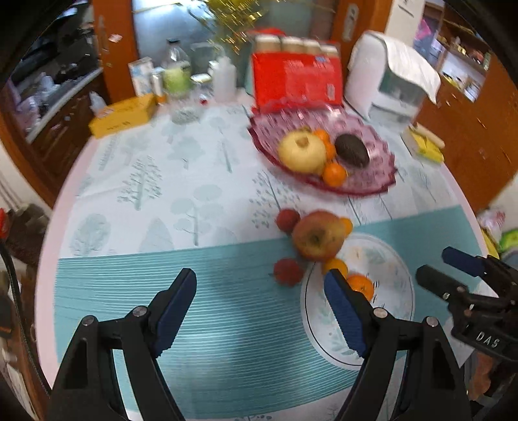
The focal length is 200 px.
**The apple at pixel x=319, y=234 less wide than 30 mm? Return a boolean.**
False

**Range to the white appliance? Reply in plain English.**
The depth of the white appliance is 345 mm.

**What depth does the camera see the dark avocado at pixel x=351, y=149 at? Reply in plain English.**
The depth at the dark avocado at pixel x=351, y=149 is 316 mm.

